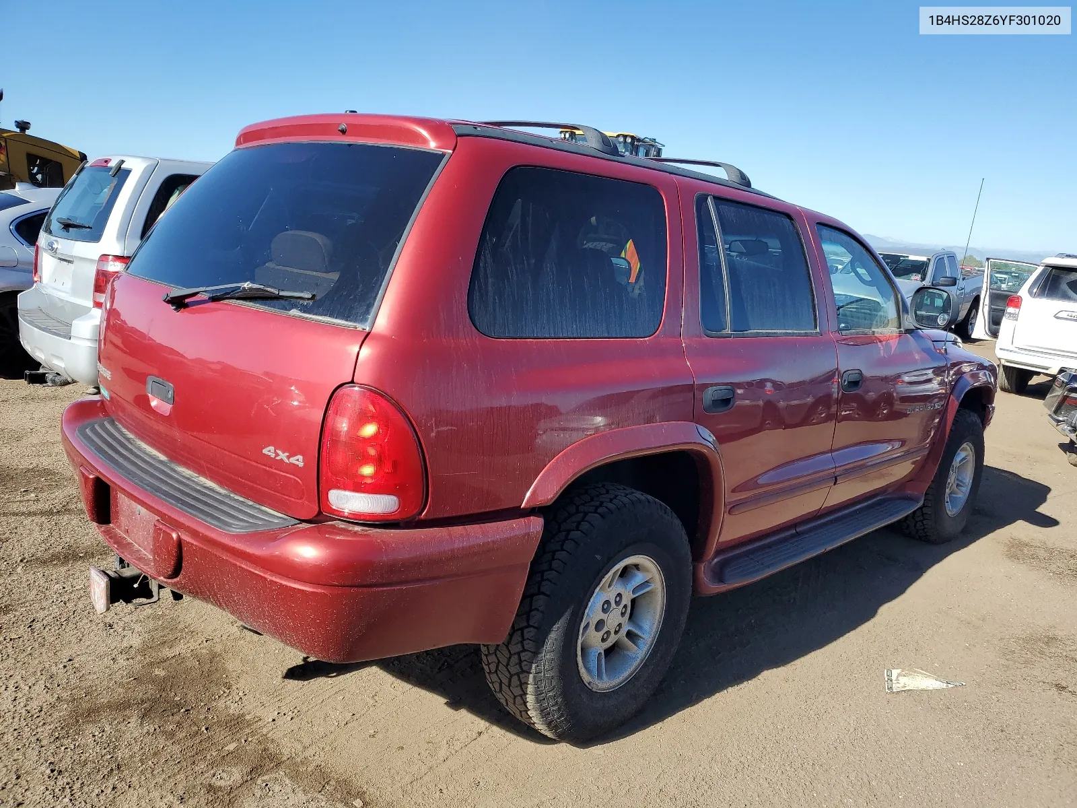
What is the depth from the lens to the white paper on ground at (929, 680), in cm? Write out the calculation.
Opposite edges: (885, 683), (965, 683)
Real size parallel to the image plane ≈ 32.9 cm
Apparent size = 965 − 885 = 80 px
Focal length ≈ 800 px
Distance from the camera = focal length × real size ÷ apparent size = 800 × 32.9 ÷ 80 = 329.0 cm
